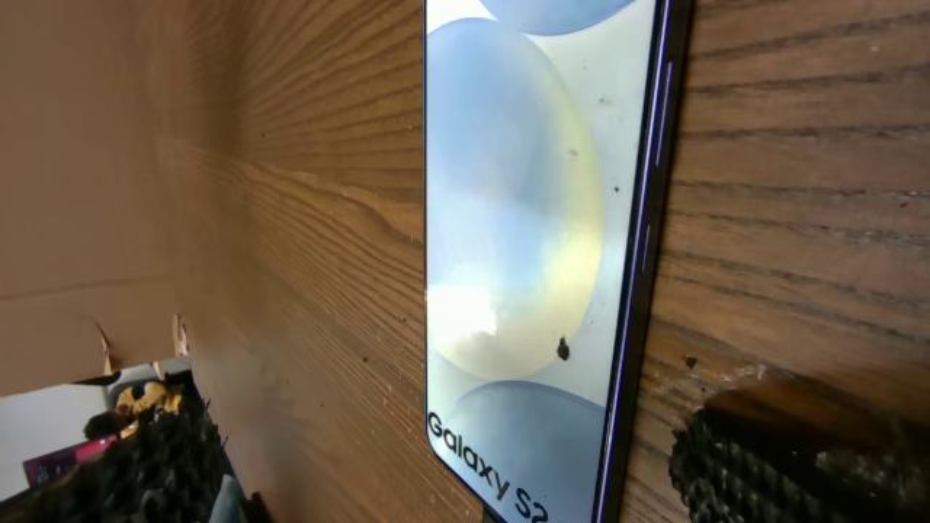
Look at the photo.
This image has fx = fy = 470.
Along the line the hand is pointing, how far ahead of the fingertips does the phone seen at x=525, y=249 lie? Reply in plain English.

Along the gripper's pointing direction, the phone seen at x=525, y=249 lies ahead of the fingertips by 3.4 cm.

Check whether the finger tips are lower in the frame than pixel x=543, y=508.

No.

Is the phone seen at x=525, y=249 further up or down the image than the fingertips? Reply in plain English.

In the image, the phone seen at x=525, y=249 appears further up.

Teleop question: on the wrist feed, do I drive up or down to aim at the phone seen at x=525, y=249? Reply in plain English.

To face the phone seen at x=525, y=249 head-on, the arm should shift in its camera frame up.

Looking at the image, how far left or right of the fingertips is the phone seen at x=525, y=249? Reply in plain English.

With respect to the gripper tips, the lateral displacement of the phone seen at x=525, y=249 is 1.6 cm to the right.

